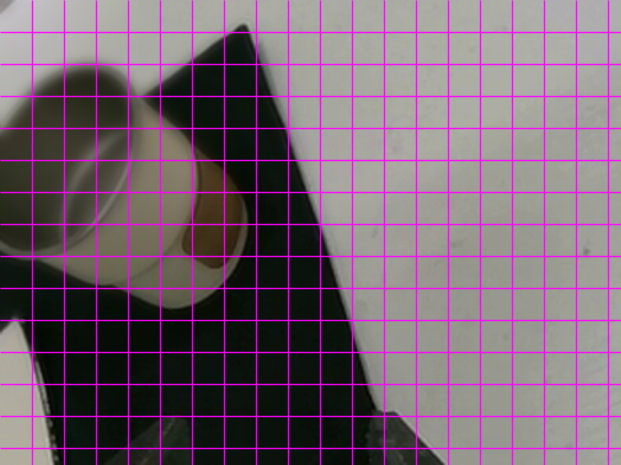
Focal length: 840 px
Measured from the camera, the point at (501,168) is 305 mm away.
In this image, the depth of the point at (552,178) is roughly 293 mm.
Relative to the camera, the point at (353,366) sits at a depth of 307 mm.
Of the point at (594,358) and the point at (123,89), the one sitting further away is the point at (123,89).
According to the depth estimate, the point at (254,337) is 335 mm from the camera.
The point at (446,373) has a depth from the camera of 290 mm.
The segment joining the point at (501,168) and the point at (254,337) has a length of 116 mm.
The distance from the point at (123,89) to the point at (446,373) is 155 mm.
